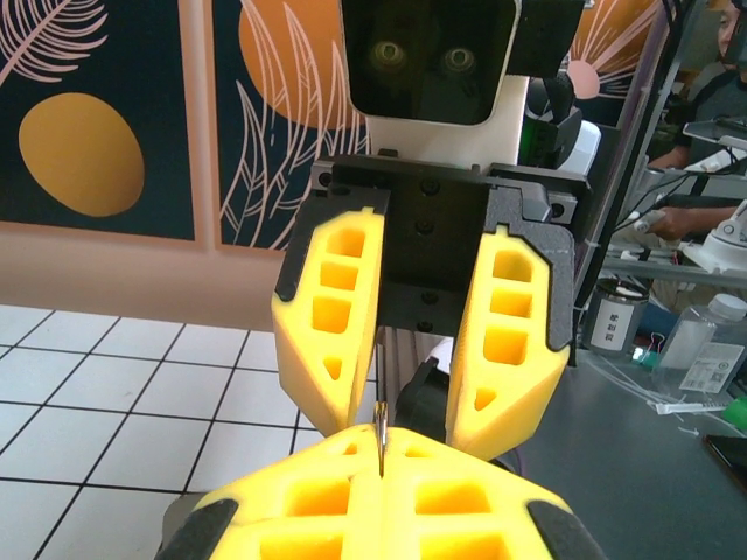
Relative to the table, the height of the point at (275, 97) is 13 in.
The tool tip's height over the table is 14 in.
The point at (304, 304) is 14 in above the table.
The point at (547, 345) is 14 in above the table.
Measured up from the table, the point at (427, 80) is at 17 in.
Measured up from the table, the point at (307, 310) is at 14 in.
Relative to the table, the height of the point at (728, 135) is 14 in.
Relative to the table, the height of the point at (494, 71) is 17 in.
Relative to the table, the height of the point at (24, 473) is 0 in.
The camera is 17 in above the table.
